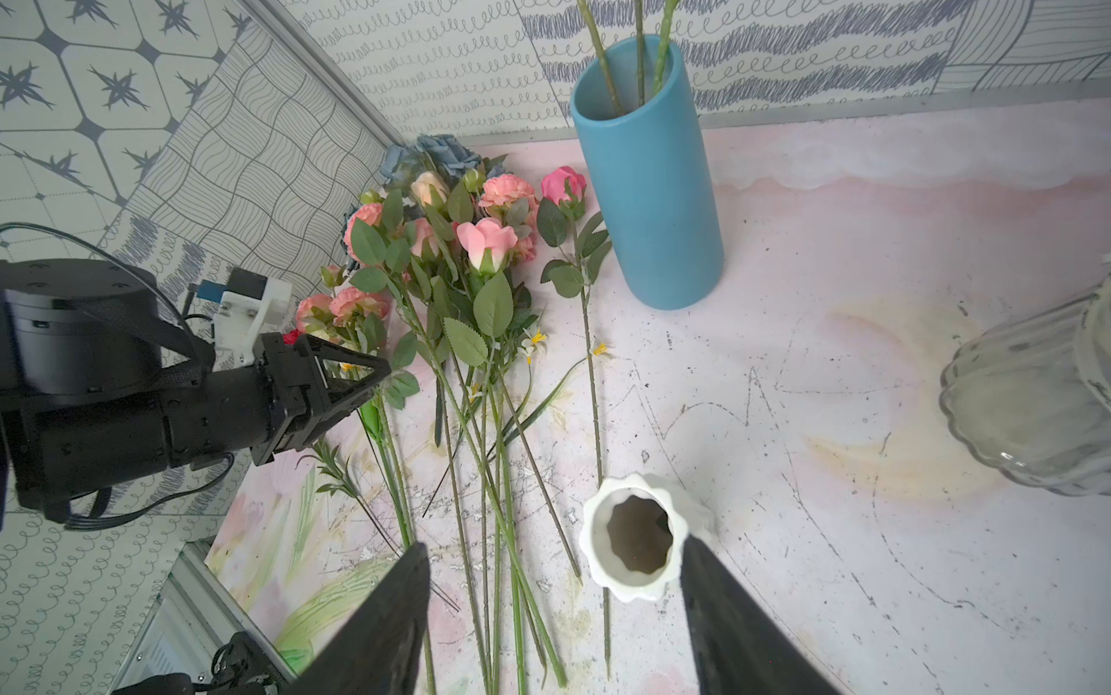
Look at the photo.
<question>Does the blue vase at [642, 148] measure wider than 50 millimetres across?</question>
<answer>Yes.</answer>
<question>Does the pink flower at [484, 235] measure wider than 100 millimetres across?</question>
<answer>No.</answer>
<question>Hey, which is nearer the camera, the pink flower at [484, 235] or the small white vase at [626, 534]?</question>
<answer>The small white vase.</answer>
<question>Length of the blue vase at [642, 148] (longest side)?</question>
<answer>About 21 centimetres.</answer>
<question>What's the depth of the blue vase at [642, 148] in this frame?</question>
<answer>About 24 centimetres.</answer>
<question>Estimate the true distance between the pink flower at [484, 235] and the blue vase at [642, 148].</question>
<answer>About 22 centimetres.</answer>
